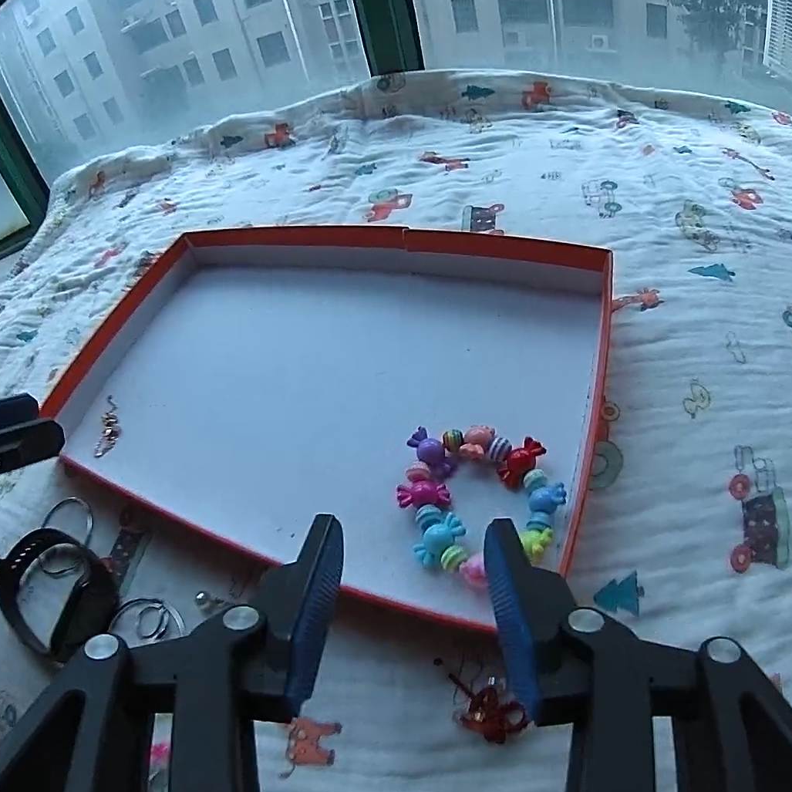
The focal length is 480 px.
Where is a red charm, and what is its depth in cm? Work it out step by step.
Position in the image: (521, 460)
Edge pixels: (503, 482), (537, 442)
Span in pixels = √((537 - 503)² + (482 - 442)²) = 52 px
Real span ≈ 2.1 cm
Distance from the camera = focal length · real span / span in pixels = 480 · 2.1 / 52 = 19.4 cm
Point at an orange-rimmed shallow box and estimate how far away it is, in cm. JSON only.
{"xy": [273, 369], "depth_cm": 25.0}
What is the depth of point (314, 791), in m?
0.124
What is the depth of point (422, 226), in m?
0.308
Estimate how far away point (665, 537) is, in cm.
16.0
